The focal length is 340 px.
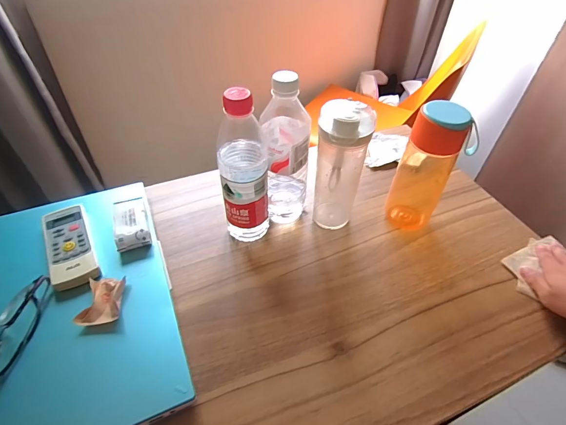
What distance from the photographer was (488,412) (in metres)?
1.016

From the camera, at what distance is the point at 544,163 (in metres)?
1.210

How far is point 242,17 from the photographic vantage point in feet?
4.314

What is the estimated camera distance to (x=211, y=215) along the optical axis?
545mm

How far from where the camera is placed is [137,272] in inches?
17.50

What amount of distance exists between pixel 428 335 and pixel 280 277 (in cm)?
20.2

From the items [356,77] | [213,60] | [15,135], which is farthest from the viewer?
[356,77]

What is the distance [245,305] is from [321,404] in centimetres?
14.7

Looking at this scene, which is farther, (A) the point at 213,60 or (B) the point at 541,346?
(A) the point at 213,60

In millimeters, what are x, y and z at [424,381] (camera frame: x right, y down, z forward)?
(160, 192, 383)

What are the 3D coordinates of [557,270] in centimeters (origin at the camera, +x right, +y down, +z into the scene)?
(36.1, 7.6, 44.3)

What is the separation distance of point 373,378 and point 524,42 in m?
1.311

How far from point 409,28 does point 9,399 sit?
5.648 ft

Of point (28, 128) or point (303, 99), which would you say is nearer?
point (28, 128)

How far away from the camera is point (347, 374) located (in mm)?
383

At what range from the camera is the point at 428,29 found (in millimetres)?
1422

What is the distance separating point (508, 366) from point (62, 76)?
4.220ft

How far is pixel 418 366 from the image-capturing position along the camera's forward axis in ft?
1.290

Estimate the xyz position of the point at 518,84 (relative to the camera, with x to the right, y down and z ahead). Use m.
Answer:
(0.840, -0.457, 1.204)

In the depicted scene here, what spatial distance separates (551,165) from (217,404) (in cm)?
136.5

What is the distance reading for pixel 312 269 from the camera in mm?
482

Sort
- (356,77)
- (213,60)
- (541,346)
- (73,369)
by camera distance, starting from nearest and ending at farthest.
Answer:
1. (73,369)
2. (541,346)
3. (213,60)
4. (356,77)

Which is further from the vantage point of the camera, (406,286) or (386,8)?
(386,8)
